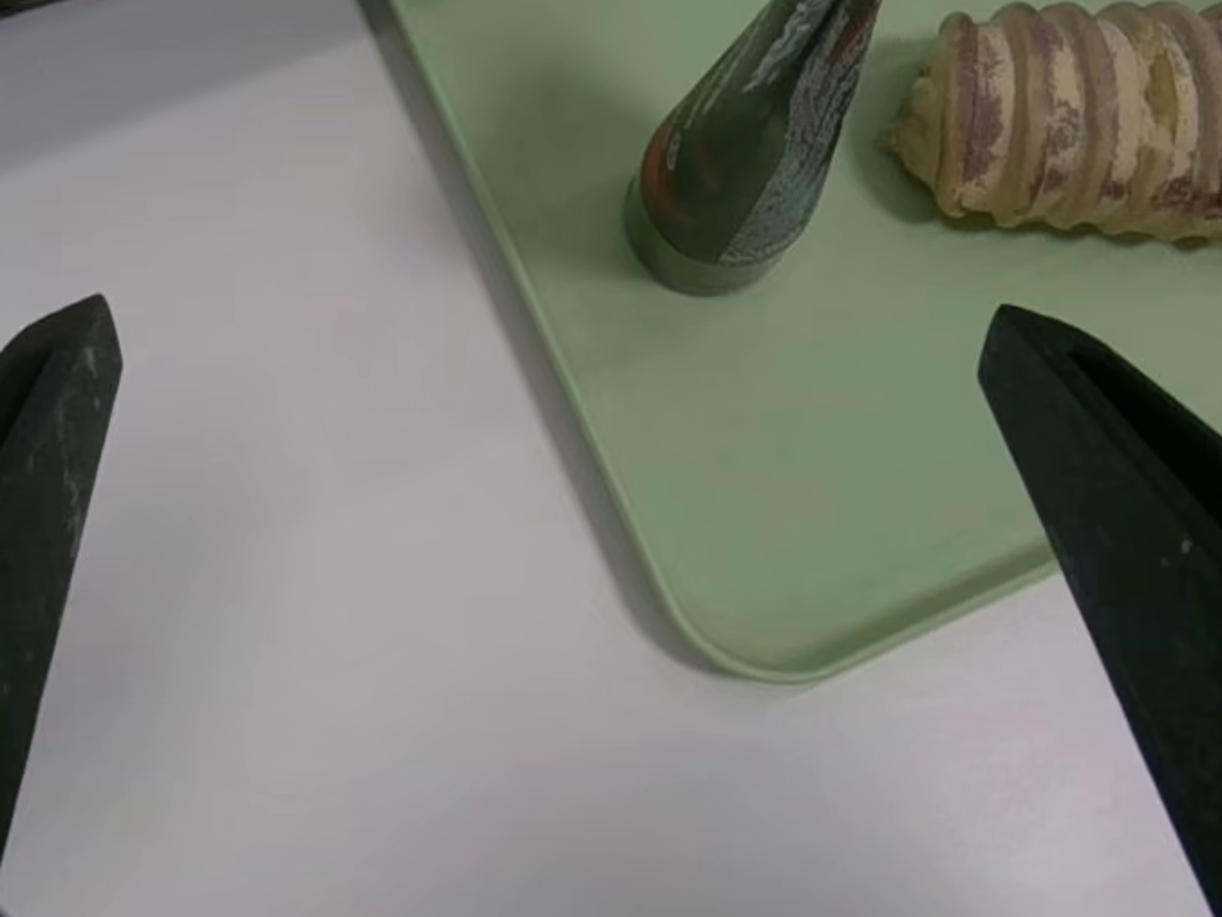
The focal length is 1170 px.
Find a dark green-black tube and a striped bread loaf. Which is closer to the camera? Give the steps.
Dark green-black tube: pixel (772, 114), depth ≈ 23.1 cm
Striped bread loaf: pixel (1172, 123), depth ≈ 31.2 cm
Depths: 23.1 < 31.2
Answer: dark green-black tube
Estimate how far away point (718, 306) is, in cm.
33.6
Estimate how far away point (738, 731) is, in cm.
30.5
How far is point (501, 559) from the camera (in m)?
0.315
